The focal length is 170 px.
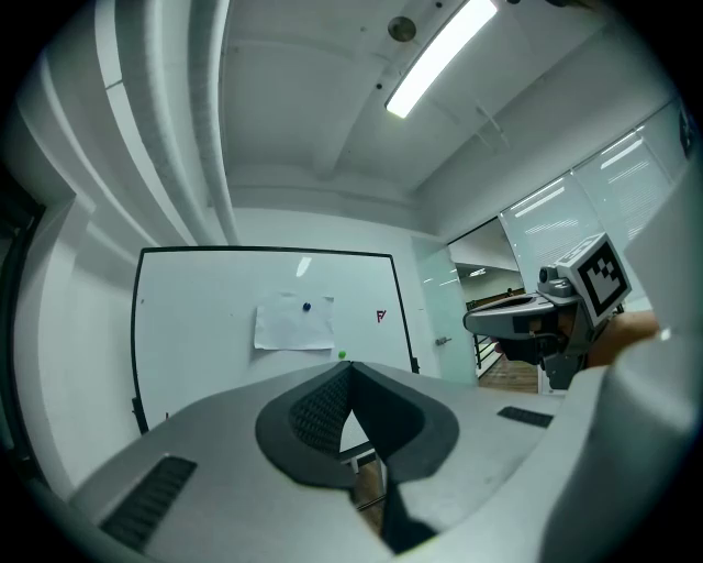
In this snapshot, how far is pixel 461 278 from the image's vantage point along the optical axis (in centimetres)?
256.5

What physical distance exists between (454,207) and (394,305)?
2.48 metres

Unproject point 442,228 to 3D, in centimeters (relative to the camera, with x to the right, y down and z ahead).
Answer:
(158.7, -93.7, 262.9)

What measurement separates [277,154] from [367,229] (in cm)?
144.4

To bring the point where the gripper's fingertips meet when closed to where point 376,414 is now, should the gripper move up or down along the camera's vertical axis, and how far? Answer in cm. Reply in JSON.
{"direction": "down", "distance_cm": 2.2}

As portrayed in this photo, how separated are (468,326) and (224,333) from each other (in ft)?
2.19

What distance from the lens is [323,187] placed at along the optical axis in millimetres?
1978

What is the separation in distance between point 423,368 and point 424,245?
1.73 m

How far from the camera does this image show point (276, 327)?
0.57 meters

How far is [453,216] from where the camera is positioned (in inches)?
94.39

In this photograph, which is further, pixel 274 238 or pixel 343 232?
pixel 343 232

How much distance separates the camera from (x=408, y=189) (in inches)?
109.66

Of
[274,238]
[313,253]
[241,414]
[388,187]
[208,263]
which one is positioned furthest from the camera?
[388,187]

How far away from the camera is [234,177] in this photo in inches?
57.72

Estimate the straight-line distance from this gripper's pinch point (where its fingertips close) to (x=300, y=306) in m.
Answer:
0.56

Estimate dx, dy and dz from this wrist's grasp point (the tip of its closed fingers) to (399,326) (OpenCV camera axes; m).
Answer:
(0.237, 0.177, 0.709)

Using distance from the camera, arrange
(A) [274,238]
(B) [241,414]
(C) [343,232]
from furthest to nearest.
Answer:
(C) [343,232], (A) [274,238], (B) [241,414]

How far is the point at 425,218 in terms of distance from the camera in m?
2.86

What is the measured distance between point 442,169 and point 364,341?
3105 millimetres

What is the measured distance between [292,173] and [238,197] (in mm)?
755

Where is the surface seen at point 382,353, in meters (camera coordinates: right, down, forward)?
(0.145, 0.337, 0.731)

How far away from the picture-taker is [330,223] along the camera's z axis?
1.82 metres

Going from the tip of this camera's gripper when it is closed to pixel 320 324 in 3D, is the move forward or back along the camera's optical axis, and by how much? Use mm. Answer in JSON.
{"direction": "forward", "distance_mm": 532}

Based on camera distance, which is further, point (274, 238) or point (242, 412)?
point (274, 238)

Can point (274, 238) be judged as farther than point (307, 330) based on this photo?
Yes

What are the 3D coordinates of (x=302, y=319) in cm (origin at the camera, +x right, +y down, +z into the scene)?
(-19.0, 14.7, 61.8)

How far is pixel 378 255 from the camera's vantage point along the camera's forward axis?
0.89m
